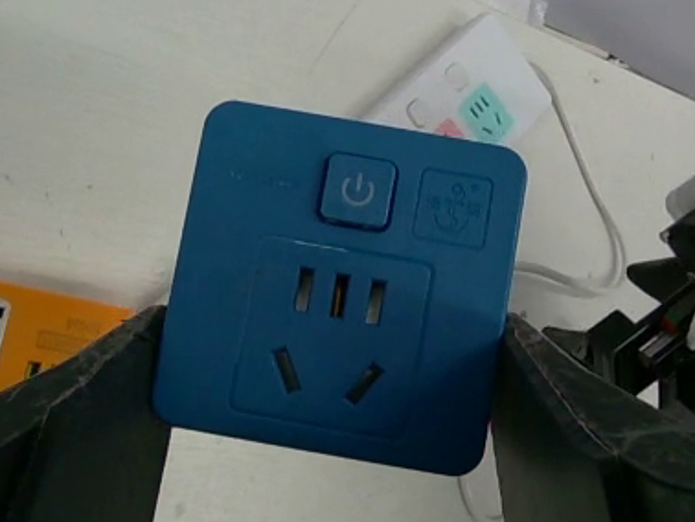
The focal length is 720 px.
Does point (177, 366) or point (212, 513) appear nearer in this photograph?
point (177, 366)

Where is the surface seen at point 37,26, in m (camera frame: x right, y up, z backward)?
(-0.155, 0.118, -0.360)

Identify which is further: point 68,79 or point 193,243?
point 68,79

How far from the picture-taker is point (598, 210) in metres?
0.541

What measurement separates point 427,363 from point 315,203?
34 mm

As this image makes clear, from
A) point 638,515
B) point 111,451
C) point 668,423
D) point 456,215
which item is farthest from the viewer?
point 456,215

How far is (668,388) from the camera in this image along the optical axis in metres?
0.335

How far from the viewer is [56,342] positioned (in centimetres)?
31.6

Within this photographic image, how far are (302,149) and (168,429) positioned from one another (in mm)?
58

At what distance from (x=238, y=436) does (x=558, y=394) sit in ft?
0.186

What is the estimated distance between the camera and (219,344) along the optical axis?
0.417ft

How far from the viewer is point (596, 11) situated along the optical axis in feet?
1.819

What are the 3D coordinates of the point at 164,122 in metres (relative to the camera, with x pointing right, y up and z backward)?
(-0.098, 0.074, -0.386)

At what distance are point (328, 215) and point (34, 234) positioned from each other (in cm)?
26.3

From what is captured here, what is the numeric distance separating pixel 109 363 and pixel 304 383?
0.109 feet

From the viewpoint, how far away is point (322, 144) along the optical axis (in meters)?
0.131

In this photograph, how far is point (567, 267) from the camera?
1.694 feet

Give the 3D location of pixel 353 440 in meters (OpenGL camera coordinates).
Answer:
(0.001, -0.031, -0.125)

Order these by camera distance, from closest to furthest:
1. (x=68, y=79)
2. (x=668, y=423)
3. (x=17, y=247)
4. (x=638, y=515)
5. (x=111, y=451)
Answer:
(x=638, y=515) < (x=668, y=423) < (x=111, y=451) < (x=17, y=247) < (x=68, y=79)

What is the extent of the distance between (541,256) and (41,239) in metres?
0.325

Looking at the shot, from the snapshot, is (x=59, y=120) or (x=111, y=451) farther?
(x=59, y=120)

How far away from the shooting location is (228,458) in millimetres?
377

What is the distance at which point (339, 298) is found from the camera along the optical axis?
129mm
